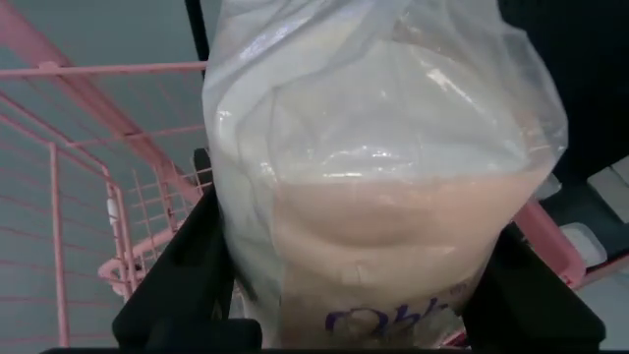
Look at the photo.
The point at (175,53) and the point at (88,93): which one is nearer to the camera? the point at (88,93)
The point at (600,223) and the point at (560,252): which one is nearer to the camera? the point at (560,252)
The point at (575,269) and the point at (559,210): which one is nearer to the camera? the point at (575,269)
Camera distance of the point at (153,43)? roughly 132.4 cm
